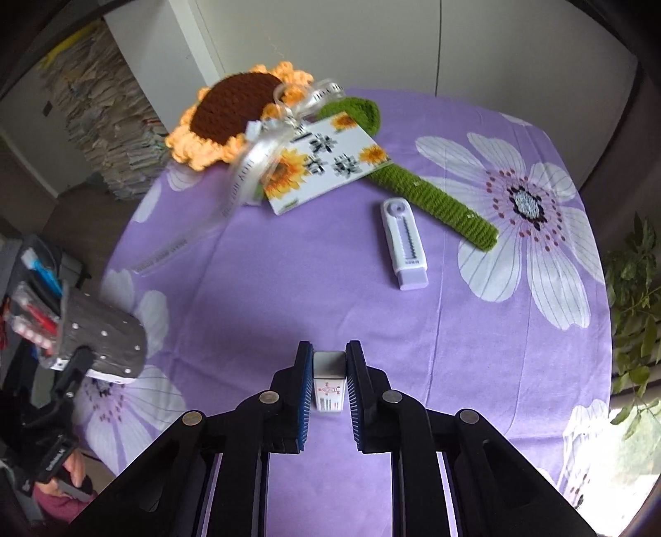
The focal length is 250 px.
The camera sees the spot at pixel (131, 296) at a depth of 21.1 cm.
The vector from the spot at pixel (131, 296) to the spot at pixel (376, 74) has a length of 61.2 cm.
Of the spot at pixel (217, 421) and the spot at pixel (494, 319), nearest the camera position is the spot at pixel (217, 421).
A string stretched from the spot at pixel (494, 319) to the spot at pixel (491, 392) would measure 5.3 cm.
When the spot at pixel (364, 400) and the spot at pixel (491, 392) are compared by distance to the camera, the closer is the spot at pixel (364, 400).
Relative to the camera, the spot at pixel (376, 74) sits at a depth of 42.0 cm.
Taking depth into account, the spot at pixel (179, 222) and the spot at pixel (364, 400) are 26.4 cm apart.
